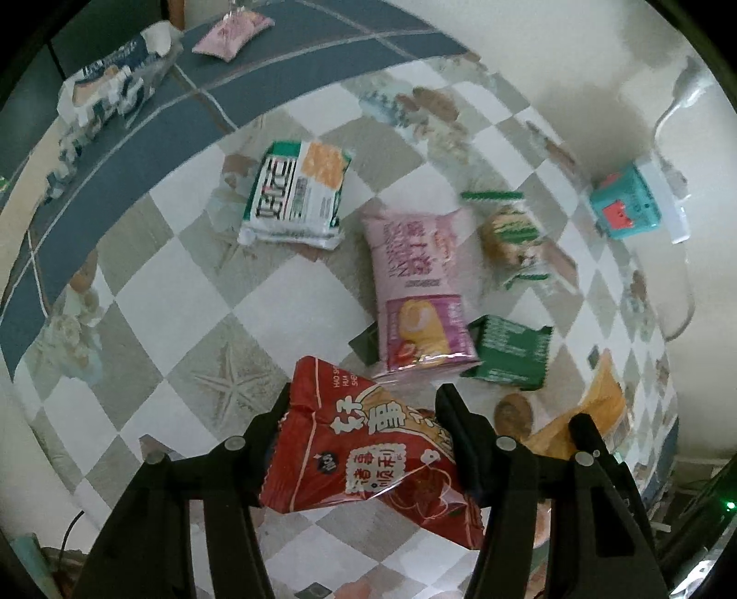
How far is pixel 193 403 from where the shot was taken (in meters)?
0.14

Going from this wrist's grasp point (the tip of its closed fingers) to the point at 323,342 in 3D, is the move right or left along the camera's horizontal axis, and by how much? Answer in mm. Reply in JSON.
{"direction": "left", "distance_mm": 25}

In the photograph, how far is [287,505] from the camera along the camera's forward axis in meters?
0.06

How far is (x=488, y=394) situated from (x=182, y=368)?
0.20 meters

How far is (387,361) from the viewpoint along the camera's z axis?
5.84 inches

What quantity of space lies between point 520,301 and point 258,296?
19.0 cm

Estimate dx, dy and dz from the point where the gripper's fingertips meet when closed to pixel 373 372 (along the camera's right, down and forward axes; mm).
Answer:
(4, -2, 36)

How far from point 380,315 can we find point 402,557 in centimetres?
18.2

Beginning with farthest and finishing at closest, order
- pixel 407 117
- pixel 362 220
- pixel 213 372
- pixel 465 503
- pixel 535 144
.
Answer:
pixel 535 144 → pixel 407 117 → pixel 362 220 → pixel 213 372 → pixel 465 503

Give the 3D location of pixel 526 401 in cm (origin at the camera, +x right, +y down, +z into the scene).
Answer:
(12.7, 6.8, 19.3)

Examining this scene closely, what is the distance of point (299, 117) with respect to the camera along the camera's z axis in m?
0.17

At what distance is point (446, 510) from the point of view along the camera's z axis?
67 millimetres

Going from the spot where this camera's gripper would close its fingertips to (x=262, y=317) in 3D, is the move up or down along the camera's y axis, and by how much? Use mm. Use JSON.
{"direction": "up", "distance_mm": 34}

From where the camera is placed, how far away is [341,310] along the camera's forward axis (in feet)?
0.55

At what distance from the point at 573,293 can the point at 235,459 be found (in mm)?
290

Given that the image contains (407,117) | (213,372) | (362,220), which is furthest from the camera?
(407,117)

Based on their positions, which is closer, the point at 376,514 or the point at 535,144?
the point at 376,514

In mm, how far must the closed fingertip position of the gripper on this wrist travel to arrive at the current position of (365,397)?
40

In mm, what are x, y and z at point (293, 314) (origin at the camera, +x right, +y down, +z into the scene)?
(-43, -1, 159)

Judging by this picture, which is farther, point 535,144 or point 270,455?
point 535,144

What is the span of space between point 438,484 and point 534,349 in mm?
142

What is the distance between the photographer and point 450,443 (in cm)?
8.4

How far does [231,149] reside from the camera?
159 mm

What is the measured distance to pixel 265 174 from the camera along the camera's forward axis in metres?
0.14

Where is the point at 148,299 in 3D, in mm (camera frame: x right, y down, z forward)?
(-135, -11, 136)

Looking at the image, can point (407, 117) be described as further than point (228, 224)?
Yes

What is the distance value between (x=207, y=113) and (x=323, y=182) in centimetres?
13.5
